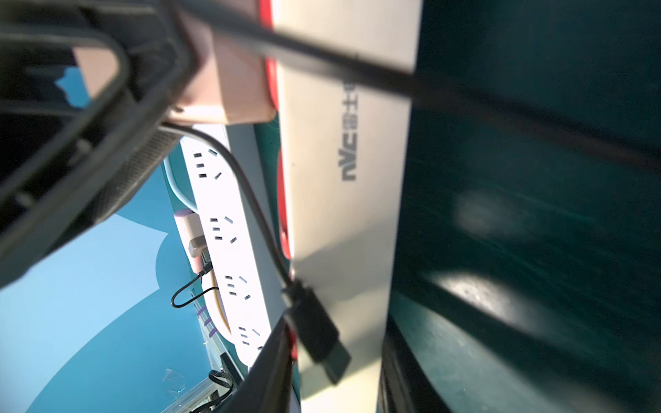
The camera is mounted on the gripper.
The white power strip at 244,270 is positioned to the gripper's left.
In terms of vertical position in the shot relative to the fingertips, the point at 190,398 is further down.
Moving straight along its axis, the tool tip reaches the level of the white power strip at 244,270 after 5.7 centimetres.
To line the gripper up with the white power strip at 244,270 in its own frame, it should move 6.4 centimetres left and 2.5 centimetres down.
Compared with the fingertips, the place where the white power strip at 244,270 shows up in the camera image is higher.
